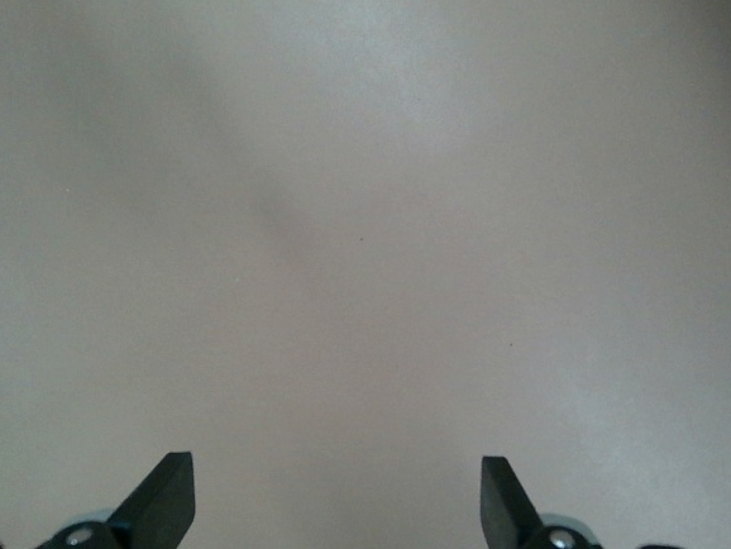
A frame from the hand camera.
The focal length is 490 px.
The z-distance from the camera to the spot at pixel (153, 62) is 42.2cm.
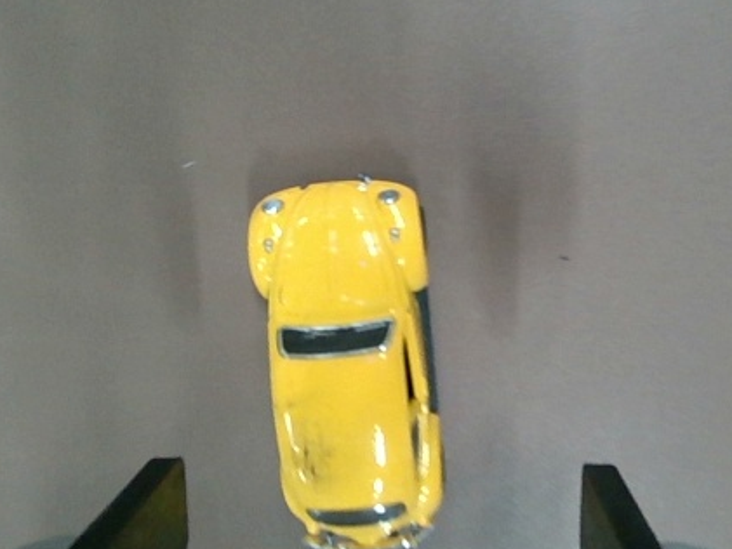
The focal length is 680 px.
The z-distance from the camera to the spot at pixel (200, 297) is 21.0cm.
